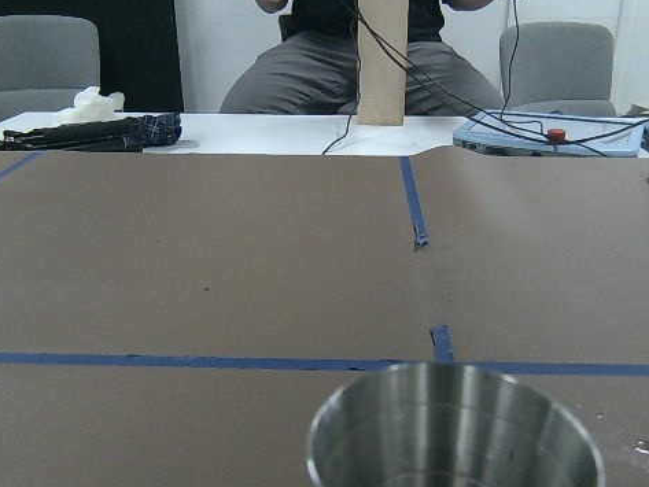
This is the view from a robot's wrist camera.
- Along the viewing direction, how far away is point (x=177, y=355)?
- 34.4 centimeters
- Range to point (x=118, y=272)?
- 44.1 centimeters
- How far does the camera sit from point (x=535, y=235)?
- 49.2 centimeters
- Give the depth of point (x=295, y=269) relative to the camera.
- 44.1 centimeters
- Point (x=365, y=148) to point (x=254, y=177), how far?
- 52.1 centimeters
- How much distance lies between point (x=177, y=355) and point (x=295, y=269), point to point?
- 12.1 centimeters
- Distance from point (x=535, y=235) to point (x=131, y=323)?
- 30.5 centimeters
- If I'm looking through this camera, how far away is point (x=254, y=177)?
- 63.6 centimeters
